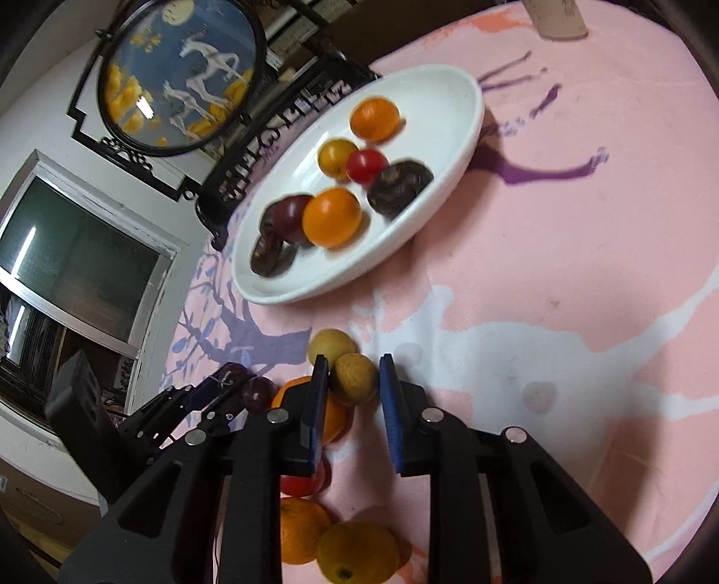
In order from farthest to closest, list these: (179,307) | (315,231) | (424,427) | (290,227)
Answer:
1. (179,307)
2. (290,227)
3. (315,231)
4. (424,427)

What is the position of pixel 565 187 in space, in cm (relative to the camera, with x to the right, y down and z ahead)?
(10.4, -5.3, 10.1)

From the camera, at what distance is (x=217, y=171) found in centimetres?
40.9

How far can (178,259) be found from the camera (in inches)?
45.54

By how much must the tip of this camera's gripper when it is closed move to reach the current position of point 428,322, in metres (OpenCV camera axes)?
(0.033, -0.023, -0.002)

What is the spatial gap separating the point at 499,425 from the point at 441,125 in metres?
0.195

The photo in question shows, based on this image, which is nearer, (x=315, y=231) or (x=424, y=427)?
(x=424, y=427)

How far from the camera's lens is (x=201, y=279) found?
46.4cm

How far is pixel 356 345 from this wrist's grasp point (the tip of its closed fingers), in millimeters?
23

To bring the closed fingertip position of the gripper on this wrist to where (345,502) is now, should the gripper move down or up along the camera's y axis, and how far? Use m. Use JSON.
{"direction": "down", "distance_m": 0.069}

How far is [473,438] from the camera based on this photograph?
0.070 meters

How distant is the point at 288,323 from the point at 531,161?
0.196 m

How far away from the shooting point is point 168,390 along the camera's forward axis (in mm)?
195

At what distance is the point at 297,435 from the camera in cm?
7.3

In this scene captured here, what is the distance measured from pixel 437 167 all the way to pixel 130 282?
146.3 cm

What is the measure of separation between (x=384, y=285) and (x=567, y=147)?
137 millimetres

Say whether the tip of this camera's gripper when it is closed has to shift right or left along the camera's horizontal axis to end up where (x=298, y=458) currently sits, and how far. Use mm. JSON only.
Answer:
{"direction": "left", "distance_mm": 17}

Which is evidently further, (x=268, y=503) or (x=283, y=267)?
(x=283, y=267)

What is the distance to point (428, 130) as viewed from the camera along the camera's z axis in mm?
182

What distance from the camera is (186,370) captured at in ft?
1.127

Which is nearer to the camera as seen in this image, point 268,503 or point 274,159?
point 268,503

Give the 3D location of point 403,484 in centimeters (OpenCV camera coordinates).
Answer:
(2.1, 8.4, 9.9)

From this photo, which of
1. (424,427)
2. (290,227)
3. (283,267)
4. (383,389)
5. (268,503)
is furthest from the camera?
(283,267)

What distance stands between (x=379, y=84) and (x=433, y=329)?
26.0 centimetres

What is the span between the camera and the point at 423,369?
0.118m

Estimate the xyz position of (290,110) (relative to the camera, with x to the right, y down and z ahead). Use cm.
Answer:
(-10.6, -29.2, 36.4)

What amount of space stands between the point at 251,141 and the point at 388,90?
0.264 m
